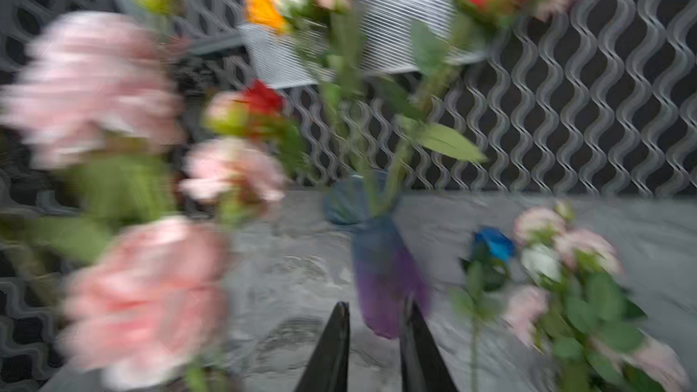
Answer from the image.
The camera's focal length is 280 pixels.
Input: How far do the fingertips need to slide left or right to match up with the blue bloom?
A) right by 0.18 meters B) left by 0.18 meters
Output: A
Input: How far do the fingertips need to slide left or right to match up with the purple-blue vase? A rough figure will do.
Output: Right by 0.01 meters
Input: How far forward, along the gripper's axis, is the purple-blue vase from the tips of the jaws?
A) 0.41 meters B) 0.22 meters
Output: B
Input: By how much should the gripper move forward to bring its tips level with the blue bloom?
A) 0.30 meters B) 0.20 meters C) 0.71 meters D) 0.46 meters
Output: A
